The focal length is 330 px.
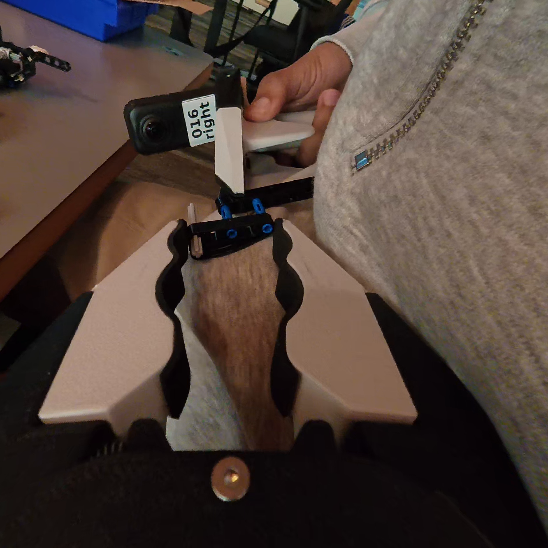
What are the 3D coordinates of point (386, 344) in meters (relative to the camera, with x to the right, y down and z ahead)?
(0.025, 0.016, 0.082)

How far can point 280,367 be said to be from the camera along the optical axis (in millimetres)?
79

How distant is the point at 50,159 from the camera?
9.06 inches

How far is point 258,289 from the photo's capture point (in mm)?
142

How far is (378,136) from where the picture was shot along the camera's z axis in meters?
0.12

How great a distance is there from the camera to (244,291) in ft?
0.46

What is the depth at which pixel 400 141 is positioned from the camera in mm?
112

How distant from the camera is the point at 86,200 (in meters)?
0.24

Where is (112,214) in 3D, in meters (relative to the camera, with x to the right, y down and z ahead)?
(-0.144, -0.054, 0.274)

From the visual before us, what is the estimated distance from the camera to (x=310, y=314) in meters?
0.09

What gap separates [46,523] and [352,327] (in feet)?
0.22

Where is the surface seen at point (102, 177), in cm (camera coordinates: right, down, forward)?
(-14.6, -8.3, 25.9)

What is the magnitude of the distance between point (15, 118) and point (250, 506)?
333 millimetres

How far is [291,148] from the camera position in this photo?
0.24m
